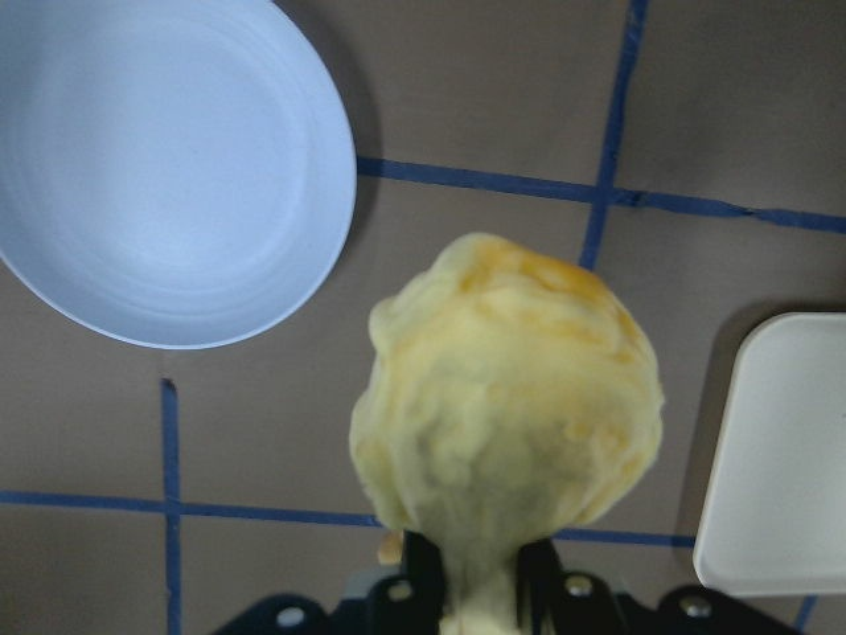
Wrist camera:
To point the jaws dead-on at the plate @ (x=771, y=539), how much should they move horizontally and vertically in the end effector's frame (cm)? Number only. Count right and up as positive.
(+24.2, -13.8)
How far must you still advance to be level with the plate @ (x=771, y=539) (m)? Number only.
0.280
